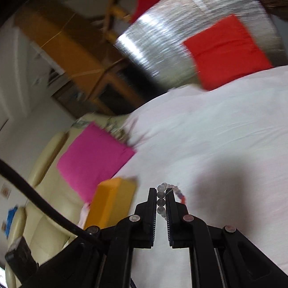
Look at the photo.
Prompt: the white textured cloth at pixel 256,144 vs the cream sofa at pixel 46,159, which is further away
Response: the cream sofa

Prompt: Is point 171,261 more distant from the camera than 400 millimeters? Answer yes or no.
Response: no

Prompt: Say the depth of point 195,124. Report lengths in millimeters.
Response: 427 millimeters

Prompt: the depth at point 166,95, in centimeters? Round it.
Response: 66 centimeters

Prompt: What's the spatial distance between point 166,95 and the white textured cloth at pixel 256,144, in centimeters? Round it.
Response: 53 centimeters

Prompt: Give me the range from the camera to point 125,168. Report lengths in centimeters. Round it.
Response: 61 centimeters

